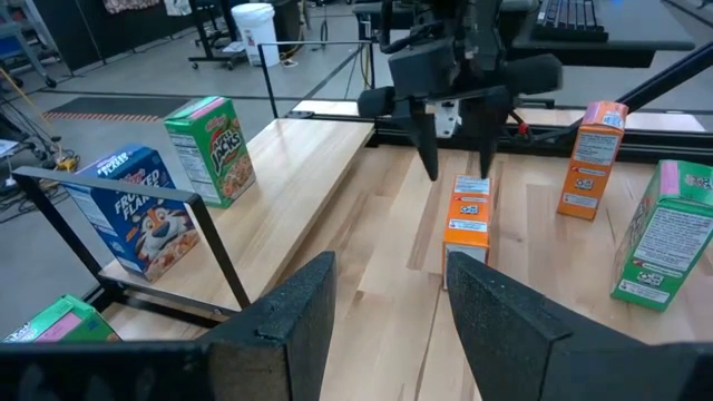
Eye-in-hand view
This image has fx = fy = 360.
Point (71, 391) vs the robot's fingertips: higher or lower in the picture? In the picture, point (71, 391) appears lower than the robot's fingertips.
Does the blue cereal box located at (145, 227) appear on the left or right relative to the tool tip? The blue cereal box located at (145, 227)? left.
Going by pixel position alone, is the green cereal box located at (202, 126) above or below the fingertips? The green cereal box located at (202, 126) appears above the fingertips in the camera image.
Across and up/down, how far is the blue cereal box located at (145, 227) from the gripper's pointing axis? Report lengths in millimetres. The gripper should go 221 mm left and 87 mm down.
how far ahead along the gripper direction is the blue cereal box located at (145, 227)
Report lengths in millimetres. 224 mm.
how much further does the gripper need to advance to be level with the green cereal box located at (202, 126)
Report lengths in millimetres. 315 mm forward.
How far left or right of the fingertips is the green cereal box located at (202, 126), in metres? Something like 0.190 m left.
